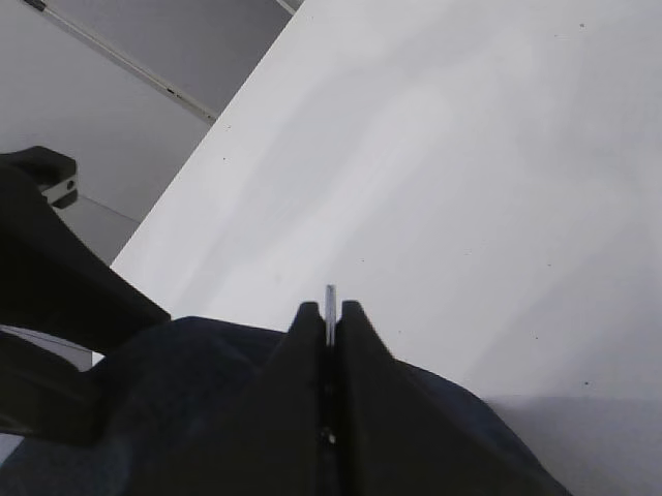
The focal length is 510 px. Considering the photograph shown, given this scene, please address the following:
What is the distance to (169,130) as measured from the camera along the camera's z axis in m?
1.48

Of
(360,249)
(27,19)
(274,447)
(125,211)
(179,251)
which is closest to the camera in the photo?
(274,447)

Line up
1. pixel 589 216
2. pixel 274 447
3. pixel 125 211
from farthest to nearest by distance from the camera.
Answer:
pixel 125 211, pixel 589 216, pixel 274 447

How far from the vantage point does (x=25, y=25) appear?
1225 mm

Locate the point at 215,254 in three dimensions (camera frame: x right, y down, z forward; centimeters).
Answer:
(-12.8, 2.8, 55.2)

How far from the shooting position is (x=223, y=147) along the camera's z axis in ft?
2.20

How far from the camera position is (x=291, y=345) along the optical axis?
0.09 metres

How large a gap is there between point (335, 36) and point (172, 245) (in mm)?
327

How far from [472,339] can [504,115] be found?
0.501 ft

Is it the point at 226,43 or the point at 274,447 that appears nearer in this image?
the point at 274,447

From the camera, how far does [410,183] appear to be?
1.235 feet

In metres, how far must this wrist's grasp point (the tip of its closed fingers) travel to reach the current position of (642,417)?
0.17

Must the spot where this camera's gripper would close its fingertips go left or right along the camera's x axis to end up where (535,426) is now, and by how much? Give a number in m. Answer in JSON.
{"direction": "right", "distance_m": 0.097}

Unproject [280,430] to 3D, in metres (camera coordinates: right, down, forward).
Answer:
(-0.007, 0.027, 0.069)

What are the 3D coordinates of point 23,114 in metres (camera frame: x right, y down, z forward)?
(-0.817, -0.303, 1.348)

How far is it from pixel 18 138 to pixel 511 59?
142.3cm

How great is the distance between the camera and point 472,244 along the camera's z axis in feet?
1.02

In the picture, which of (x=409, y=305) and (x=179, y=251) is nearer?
(x=409, y=305)

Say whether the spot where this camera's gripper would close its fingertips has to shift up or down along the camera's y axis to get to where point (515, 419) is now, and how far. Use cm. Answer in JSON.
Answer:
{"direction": "down", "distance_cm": 6.8}

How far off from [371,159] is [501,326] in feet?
0.63

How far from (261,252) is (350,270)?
13.3 cm

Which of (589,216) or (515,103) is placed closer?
(589,216)

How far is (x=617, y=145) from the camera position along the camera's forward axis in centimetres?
27.5

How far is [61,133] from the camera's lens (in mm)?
1406

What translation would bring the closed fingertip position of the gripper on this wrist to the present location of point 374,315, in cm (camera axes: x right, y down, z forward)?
(2.9, 3.3, 22.2)

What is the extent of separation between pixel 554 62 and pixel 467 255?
0.14 m

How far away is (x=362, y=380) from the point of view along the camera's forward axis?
8.3 cm
